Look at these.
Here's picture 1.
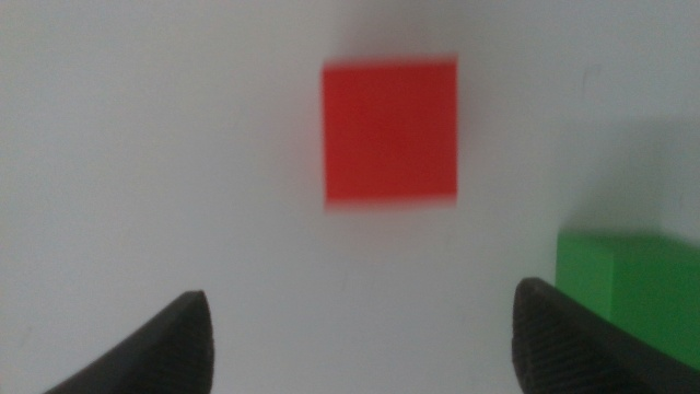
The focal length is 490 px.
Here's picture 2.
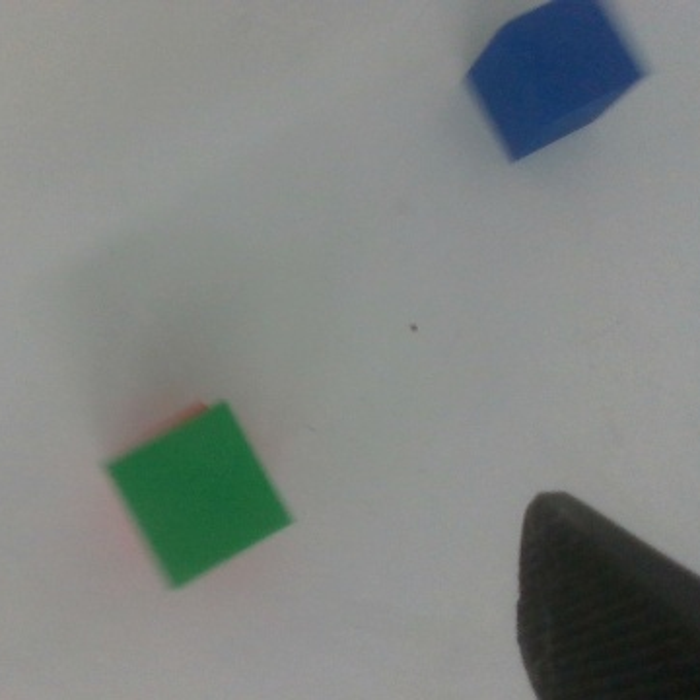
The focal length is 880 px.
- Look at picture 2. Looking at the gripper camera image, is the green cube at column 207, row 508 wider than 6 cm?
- No
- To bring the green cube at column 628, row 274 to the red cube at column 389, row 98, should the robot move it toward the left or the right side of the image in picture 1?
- Left
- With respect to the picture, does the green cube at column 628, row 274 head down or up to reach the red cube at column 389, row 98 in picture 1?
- Up
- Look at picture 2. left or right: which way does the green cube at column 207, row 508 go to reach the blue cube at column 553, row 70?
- Right
